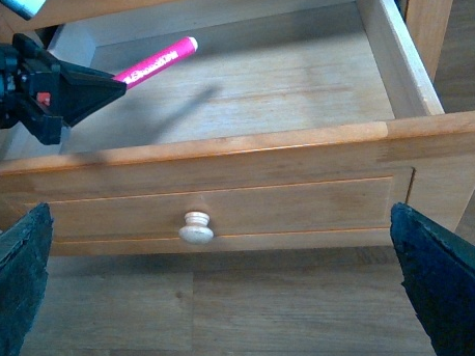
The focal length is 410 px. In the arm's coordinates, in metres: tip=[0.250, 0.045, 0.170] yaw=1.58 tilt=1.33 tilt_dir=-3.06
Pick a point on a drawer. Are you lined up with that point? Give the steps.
Drawer: pixel (285, 172)
Spot straight below the gripper: below the image
Offset right in the image ≈ 0.022 m
Offset up in the image ≈ 0.107 m
Image right, in the arm's axes = (cos(yaw), sin(yaw)) = (cos(1.58), sin(1.58)) = (-0.009, 1.000)
Image up, in the arm's axes = (-sin(yaw), cos(yaw)) = (-1.000, -0.009)
Move = offset right * image right + offset up * image up = 0.022 * (-0.009, 1.000) + 0.107 * (-1.000, -0.009) = (-0.107, 0.021) m
Target = tip + move = (0.250, 0.045) + (-0.107, 0.021) = (0.143, 0.066) m
Length of the move = sqrt((-0.107)^2 + 0.021^2) = 0.109 m
Lined up (within 0.02 m)? 0.109 >= 0.02, so no
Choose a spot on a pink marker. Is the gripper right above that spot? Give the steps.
Pink marker: pixel (184, 48)
Spot straight below the gripper: below the image
Offset right in the image ≈ -0.038 m
Offset up in the image ≈ 0.241 m
Image right, in the arm's axes = (cos(yaw), sin(yaw)) = (cos(1.58), sin(1.58)) = (-0.009, 1.000)
Image up, in the arm's axes = (-sin(yaw), cos(yaw)) = (-1.000, -0.009)
Move = offset right * image right + offset up * image up = -0.038 * (-0.009, 1.000) + 0.241 * (-1.000, -0.009) = (-0.241, -0.040) m
Target = tip + move = (0.250, 0.045) + (-0.241, -0.040) = (0.009, 0.005) m
Length of the move = sqrt((-0.241)^2 + (-0.040)^2) = 0.244 m
Lined up (within 0.02 m)? 0.244 >= 0.02, so no
